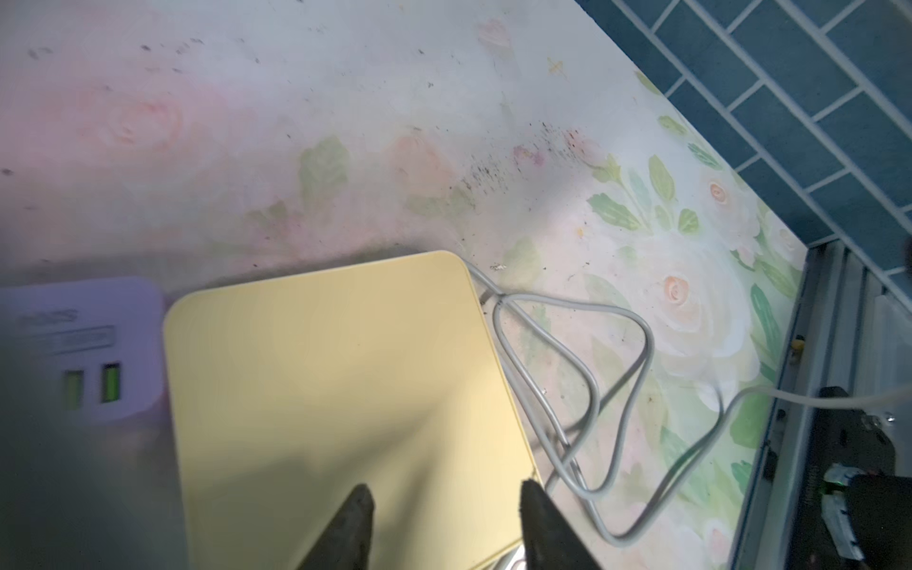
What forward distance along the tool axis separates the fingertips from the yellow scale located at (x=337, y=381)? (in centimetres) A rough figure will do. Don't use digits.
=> Four centimetres.
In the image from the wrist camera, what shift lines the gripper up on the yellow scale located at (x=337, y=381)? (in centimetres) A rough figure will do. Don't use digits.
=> Left four centimetres; up one centimetre.
